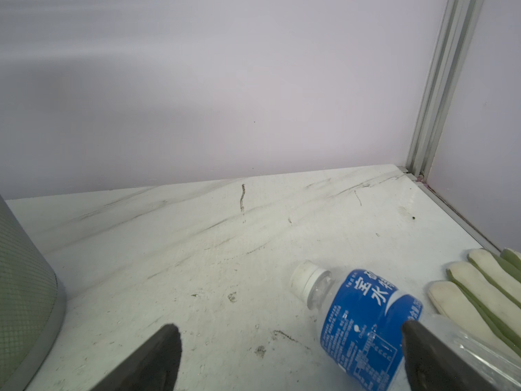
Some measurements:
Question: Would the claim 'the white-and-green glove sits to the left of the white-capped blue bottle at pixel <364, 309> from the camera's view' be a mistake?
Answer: yes

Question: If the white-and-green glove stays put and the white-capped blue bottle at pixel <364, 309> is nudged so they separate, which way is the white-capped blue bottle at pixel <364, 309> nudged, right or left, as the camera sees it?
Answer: left

